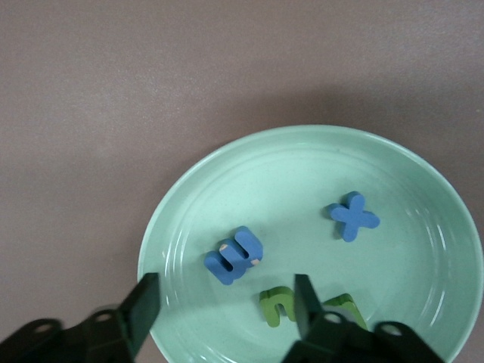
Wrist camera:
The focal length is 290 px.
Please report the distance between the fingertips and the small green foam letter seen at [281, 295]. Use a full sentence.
Measured from the fingertips, the small green foam letter seen at [281, 295] is 0.045 meters away.
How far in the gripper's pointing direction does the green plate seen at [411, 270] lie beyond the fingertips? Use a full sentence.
Moving straight along its axis, the tool tip reaches the level of the green plate seen at [411, 270] after 0.023 meters.
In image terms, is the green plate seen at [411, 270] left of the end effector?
No
